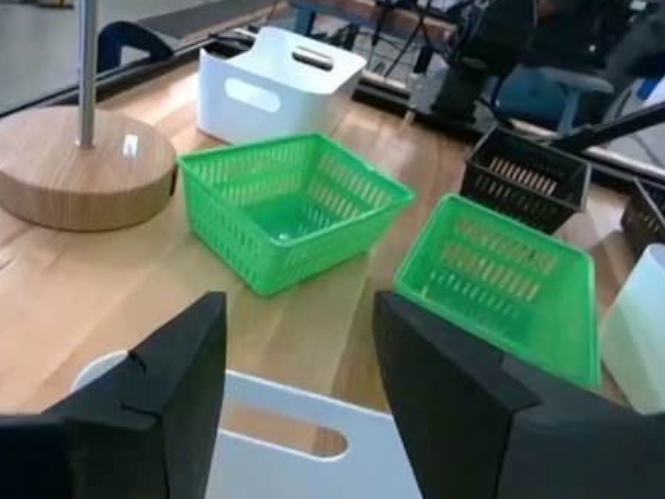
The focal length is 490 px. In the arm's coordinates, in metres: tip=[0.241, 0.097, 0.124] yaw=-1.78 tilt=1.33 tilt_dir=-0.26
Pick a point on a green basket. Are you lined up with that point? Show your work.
Green basket: pixel (293, 204)
Where the gripper would land if lowered vertically: below the image
Gap right in the image: about 0.048 m
Gap up in the image: about 0.297 m
Image right, in the arm's axes = (cos(yaw), sin(yaw)) = (cos(-1.78), sin(-1.78)) = (-0.208, -0.978)
Image up, in the arm's axes = (-sin(yaw), cos(yaw)) = (0.978, -0.208)
Move = gap right * image right + gap up * image up = 0.048 * (-0.208, -0.978) + 0.297 * (0.978, -0.208) = (0.280, -0.109) m
Goal = tip + move = (0.241, 0.097) + (0.280, -0.109) = (0.521, -0.012) m
Distance to move = sqrt(0.280^2 + (-0.109)^2) = 0.300 m
Lined up (within 0.02 m)? 0.300 >= 0.02, so no
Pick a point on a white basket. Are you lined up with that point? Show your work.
White basket: pixel (269, 97)
Where the gripper would land if lowered vertically: below the image
Gap right in the image: about 0.013 m
Gap up in the image: about 0.378 m
Image right, in the arm's axes = (cos(yaw), sin(yaw)) = (cos(-1.78), sin(-1.78)) = (-0.208, -0.978)
Image up, in the arm's axes = (-sin(yaw), cos(yaw)) = (0.978, -0.208)
Move = gap right * image right + gap up * image up = 0.013 * (-0.208, -0.978) + 0.378 * (0.978, -0.208) = (0.367, -0.091) m
Goal = tip + move = (0.241, 0.097) + (0.367, -0.091) = (0.608, 0.006) m
Distance to move = sqrt(0.367^2 + (-0.091)^2) = 0.378 m
Lined up (within 0.02 m)? 0.378 >= 0.02, so no
